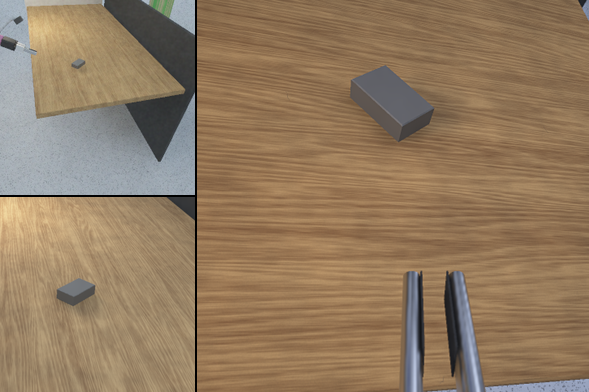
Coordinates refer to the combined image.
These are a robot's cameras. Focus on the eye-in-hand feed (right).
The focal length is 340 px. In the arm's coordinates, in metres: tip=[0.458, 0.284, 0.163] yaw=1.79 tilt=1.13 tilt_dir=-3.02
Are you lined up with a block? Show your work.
Block: at (391, 102)
Going straight down, the gripper lands at: (397, 331)
Offset right in the image ≈ -0.014 m
Offset up in the image ≈ 0.198 m
Image right, in the arm's axes = (cos(yaw), sin(yaw)) = (cos(1.79), sin(1.79)) = (-0.217, 0.976)
Image up, in the arm's axes = (-sin(yaw), cos(yaw)) = (-0.976, -0.217)
Move = offset right × image right + offset up × image up = -0.014 × (-0.217, 0.976) + 0.198 × (-0.976, -0.217) = (-0.190, -0.057) m
Target = tip + move = (0.458, 0.284) + (-0.190, -0.057) = (0.268, 0.227) m
Distance to move = √((-0.190)² + (-0.057)²) = 0.198 m
Lined up (within 0.02 m)? 0.198 ≥ 0.02, so no
